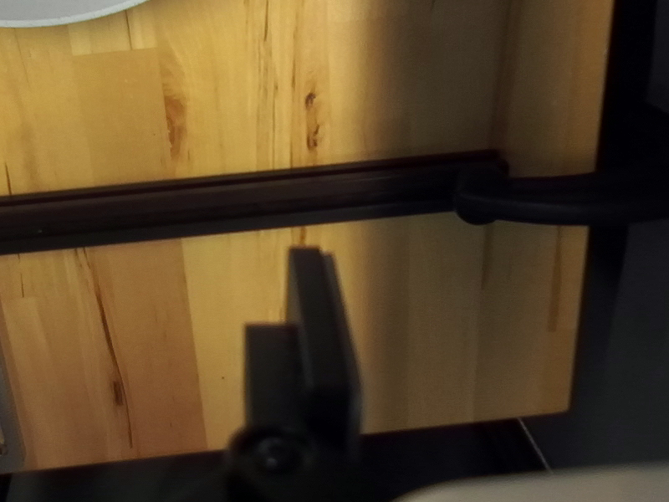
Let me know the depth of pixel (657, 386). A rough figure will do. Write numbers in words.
twenty inches
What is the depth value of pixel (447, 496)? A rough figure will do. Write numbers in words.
three inches
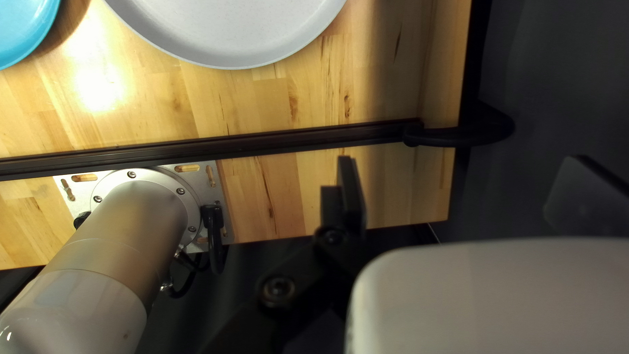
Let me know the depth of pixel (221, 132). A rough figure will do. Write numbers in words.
fifteen inches
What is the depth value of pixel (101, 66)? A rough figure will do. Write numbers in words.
fourteen inches
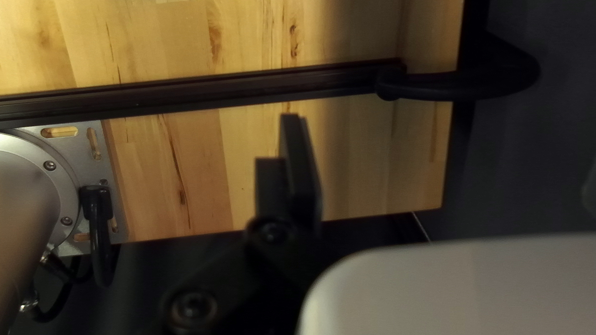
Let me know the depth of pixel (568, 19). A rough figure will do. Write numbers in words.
sixteen inches
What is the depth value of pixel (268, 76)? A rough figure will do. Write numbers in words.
fifteen inches
